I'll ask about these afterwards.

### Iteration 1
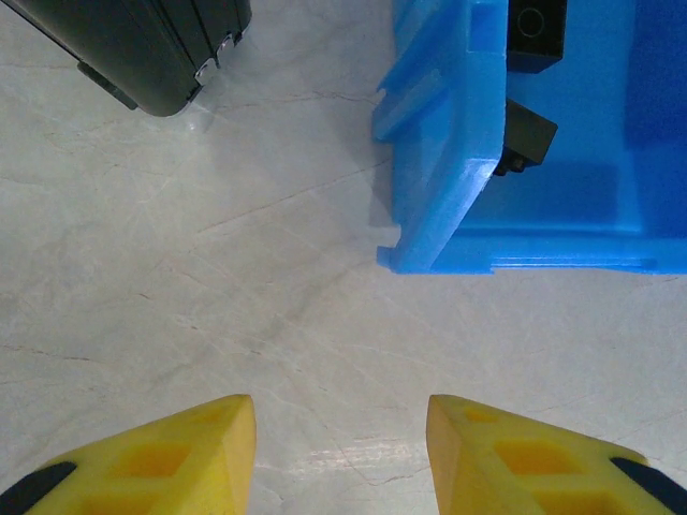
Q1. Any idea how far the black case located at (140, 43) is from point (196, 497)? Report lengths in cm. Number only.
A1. 11.9


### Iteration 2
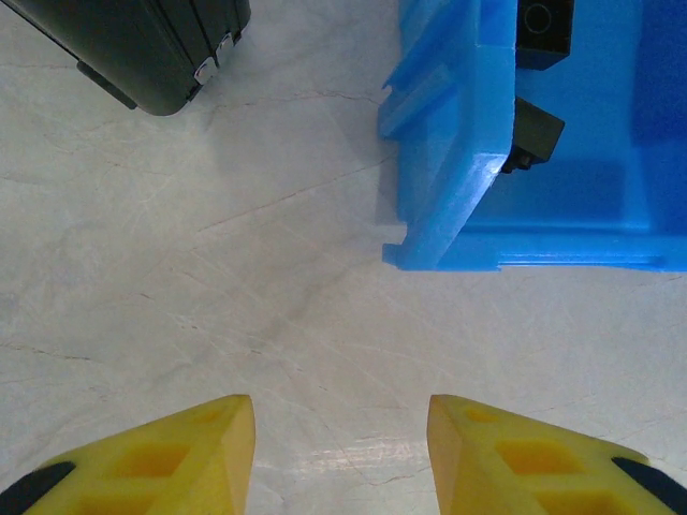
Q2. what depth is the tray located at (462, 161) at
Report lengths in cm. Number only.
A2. 10.5

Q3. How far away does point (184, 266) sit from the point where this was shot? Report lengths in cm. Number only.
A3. 20.2

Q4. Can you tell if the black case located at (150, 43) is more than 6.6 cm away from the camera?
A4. Yes.


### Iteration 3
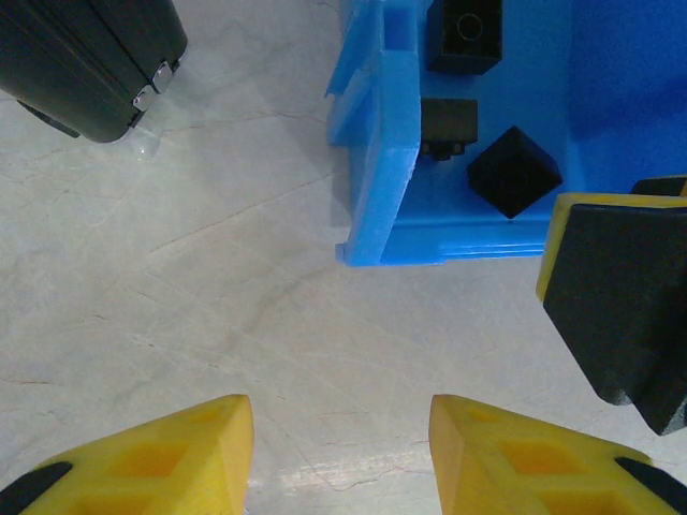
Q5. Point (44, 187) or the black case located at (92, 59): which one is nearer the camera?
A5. black case located at (92, 59)

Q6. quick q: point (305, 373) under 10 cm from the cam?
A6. No.

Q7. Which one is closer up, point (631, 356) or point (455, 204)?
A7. point (631, 356)


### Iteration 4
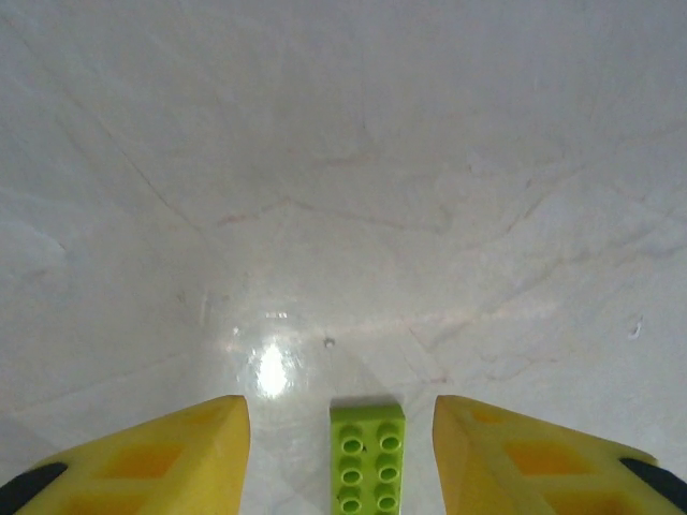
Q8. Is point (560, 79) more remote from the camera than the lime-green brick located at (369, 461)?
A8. No.

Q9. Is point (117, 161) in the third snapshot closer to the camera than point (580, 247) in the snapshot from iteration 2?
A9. No.

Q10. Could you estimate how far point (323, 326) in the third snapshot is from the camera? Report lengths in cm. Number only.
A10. 22.3

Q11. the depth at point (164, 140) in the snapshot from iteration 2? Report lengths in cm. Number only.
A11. 19.7

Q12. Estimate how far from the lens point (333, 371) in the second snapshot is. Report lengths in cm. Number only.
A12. 21.6

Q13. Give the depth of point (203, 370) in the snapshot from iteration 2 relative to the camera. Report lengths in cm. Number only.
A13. 20.8

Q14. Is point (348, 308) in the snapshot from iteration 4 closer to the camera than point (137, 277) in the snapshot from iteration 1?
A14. Yes.

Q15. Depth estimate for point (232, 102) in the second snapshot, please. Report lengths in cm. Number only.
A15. 19.9

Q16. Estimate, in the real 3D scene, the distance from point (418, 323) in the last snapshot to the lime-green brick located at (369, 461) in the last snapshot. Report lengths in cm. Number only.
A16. 6.3

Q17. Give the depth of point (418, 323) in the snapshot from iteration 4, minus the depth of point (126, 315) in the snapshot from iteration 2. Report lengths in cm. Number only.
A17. -2.7

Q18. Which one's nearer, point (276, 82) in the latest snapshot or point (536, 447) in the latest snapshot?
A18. point (536, 447) in the latest snapshot

